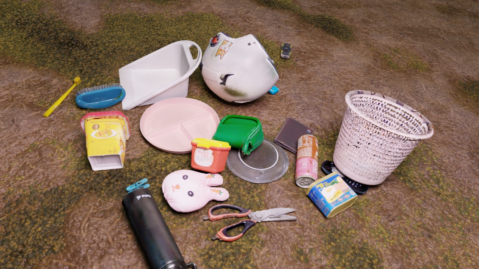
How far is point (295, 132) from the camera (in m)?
1.020
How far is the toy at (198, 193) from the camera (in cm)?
83.8
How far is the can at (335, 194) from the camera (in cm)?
86.9
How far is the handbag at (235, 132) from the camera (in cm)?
95.0
